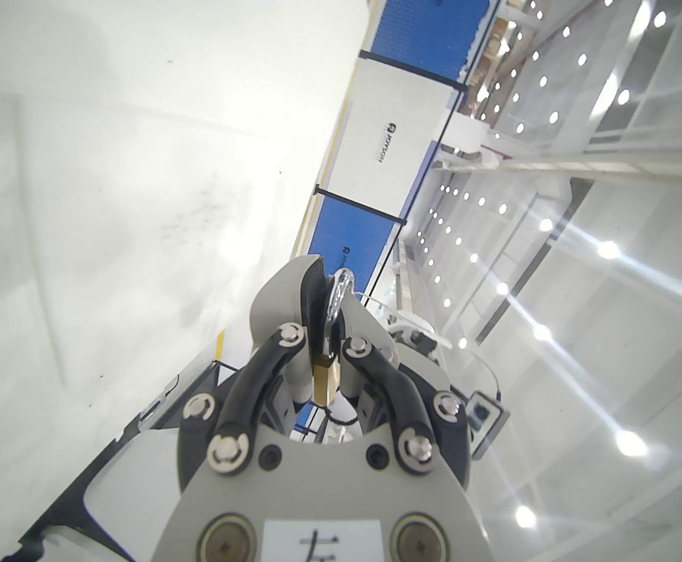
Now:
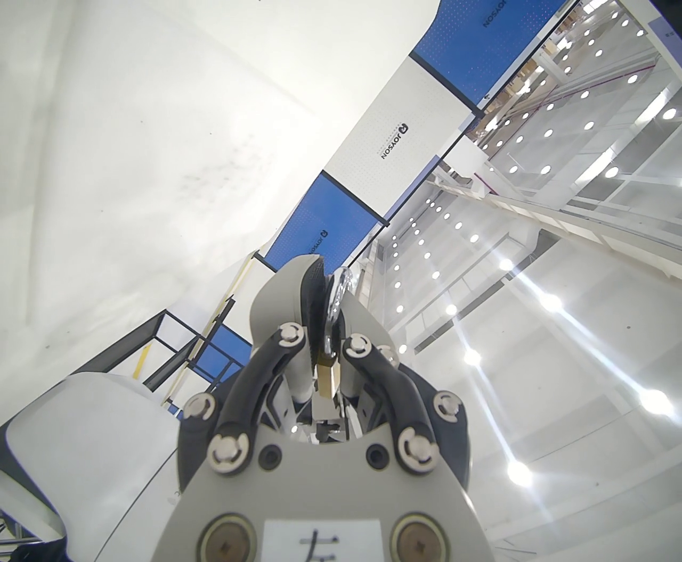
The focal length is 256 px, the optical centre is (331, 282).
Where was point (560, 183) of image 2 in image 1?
[574, 126]
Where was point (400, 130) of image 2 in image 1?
[389, 130]
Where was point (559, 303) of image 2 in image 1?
[616, 249]
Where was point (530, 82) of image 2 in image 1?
[506, 40]
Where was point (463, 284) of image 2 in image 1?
[507, 259]
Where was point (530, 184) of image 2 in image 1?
[543, 136]
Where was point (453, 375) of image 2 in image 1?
[526, 357]
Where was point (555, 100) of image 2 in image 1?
[538, 48]
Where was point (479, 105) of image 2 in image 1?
[459, 79]
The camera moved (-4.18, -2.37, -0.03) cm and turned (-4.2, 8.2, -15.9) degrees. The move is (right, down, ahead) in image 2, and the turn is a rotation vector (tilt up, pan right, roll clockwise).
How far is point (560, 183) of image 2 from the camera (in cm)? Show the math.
Same point in image 1: (574, 126)
Lens distortion: too large to triangulate
Depth ~ 833.7 cm
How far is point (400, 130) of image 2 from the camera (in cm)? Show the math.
Same point in image 1: (389, 130)
Lens distortion: small
Without the rotation = (389, 130) rotated by (4.2, -8.2, 15.9) degrees = (396, 127)
Disparity in x = 396 - 400 = -4 px, too small to triangulate
Depth ~ 274.1 cm
